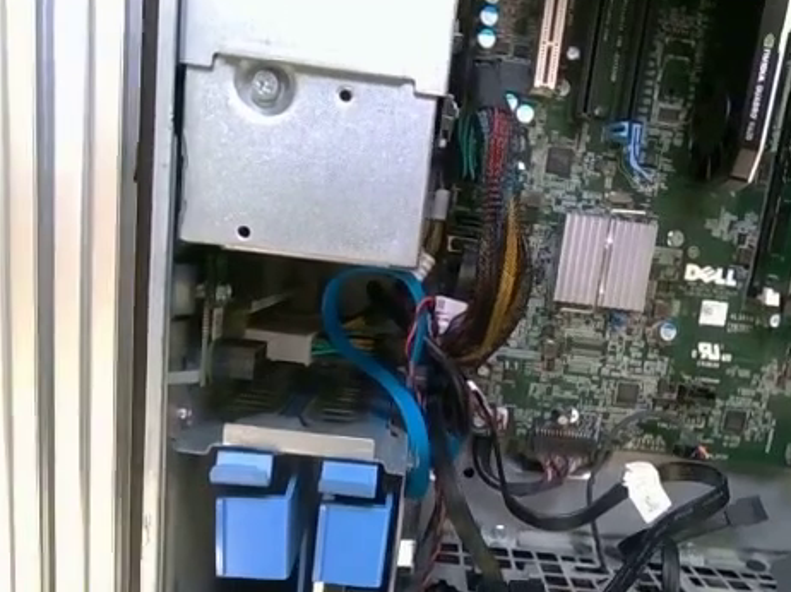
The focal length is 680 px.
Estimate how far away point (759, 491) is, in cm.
36.2
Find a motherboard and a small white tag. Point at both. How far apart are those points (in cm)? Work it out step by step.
Motherboard: at (759, 127), depth ≈ 24.5 cm
Small white tag: at (648, 495), depth ≈ 24.4 cm
Offset in the image plane ≈ 14.0 cm
Depth offset = 24.5 - 24.4 = 0.1 cm
Straight-line distance = √(offset in the image plane² + depth offset²) = √(14.0² + 0.1²) = 14.0 cm
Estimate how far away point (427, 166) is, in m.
0.173
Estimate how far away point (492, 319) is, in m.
0.252
